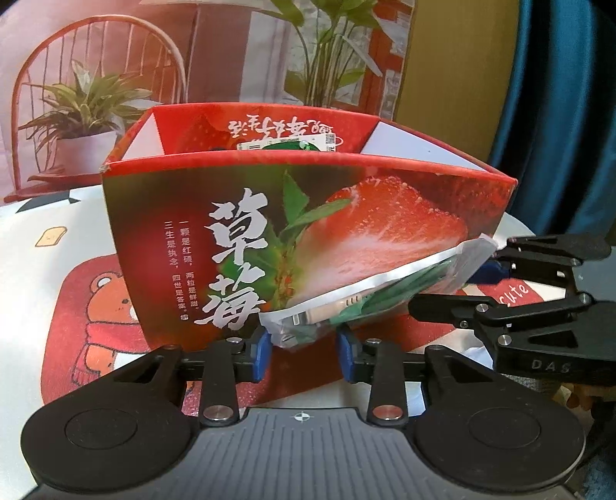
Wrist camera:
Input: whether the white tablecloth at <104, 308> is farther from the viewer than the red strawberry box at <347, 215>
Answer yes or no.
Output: Yes
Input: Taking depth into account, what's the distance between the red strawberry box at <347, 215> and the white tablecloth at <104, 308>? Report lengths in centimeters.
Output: Approx. 19.0 centimeters
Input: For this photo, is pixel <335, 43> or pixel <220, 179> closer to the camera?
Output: Pixel <220, 179>
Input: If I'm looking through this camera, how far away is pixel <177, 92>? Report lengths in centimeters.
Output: Approx. 44.0 centimeters
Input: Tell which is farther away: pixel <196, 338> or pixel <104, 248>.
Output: Pixel <104, 248>
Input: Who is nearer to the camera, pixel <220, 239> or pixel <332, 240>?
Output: Pixel <220, 239>
